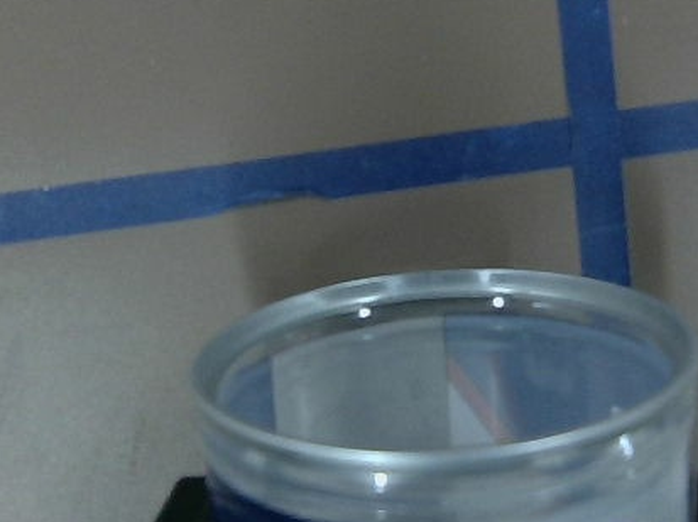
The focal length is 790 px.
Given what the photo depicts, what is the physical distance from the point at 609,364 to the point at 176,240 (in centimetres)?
8.8

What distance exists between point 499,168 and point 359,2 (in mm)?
42

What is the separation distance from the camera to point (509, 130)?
0.150 m

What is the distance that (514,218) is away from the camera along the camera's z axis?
15.4cm

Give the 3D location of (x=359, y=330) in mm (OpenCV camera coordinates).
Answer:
(2, 14, 156)

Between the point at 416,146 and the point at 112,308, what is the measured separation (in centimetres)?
6.8

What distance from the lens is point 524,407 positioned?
15.3cm

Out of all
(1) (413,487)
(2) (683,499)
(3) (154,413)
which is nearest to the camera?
(1) (413,487)

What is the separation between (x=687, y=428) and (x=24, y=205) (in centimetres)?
13.7

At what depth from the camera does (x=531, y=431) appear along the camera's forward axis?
0.153m

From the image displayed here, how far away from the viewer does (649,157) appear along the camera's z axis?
0.151 meters

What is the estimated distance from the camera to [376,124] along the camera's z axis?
0.150 meters

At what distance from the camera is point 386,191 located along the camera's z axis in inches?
6.03

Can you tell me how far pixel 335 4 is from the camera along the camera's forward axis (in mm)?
144

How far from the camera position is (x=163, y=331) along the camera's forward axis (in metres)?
0.160

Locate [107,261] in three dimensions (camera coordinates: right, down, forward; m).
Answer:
(-0.047, 0.000, 0.156)

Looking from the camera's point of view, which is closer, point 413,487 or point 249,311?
point 413,487

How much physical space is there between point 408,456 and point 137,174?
7.4cm

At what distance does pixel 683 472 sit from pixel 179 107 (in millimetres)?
117

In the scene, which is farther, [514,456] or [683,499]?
[683,499]

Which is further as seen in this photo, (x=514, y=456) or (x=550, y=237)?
(x=550, y=237)

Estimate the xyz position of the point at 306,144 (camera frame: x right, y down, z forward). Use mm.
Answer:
(-8, -23, 151)

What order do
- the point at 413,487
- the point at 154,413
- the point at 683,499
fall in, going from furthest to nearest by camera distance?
the point at 154,413 > the point at 683,499 > the point at 413,487
